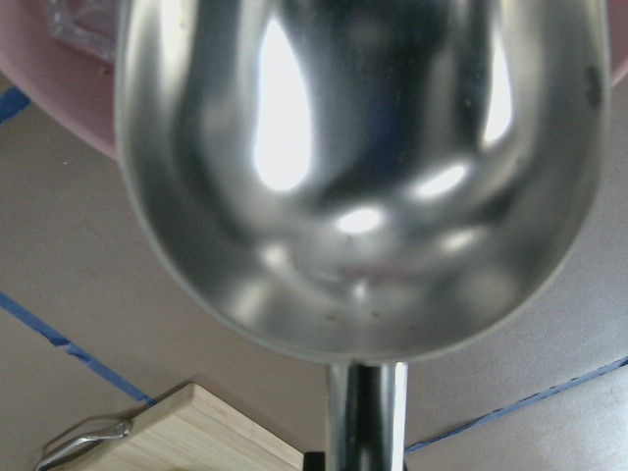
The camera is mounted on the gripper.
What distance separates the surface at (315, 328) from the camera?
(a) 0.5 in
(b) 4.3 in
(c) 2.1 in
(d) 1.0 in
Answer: (b) 4.3 in
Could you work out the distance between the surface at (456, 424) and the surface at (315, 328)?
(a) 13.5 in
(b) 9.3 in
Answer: (a) 13.5 in
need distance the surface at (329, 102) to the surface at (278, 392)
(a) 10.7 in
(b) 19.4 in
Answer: (a) 10.7 in
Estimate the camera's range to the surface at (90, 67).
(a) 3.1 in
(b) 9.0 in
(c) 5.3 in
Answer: (c) 5.3 in
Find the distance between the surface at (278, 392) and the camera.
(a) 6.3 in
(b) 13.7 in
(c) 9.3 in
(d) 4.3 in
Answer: (b) 13.7 in
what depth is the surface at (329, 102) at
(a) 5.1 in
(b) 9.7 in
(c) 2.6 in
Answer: (a) 5.1 in
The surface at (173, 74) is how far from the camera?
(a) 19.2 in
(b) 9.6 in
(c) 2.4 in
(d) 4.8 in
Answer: (d) 4.8 in
